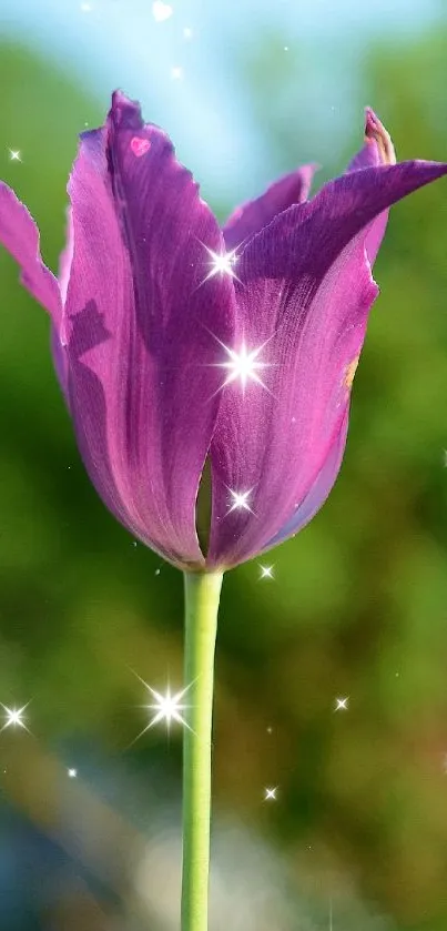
Depth reading at the purple petal at (x=143, y=330)? 222 millimeters.
Would you say pixel (x=351, y=193) lies more than 400 millimeters from where the camera is? Write 1 for yes and 0 for no. 0
Give me the depth of pixel (x=108, y=159). 215 millimeters.
Pixel (x=271, y=277) — depth? 219 millimeters.
distance camera pixel (x=85, y=355) 224 millimeters.
Pixel (x=85, y=355) from the purple petal at (x=143, y=330), distance? 9 millimeters.
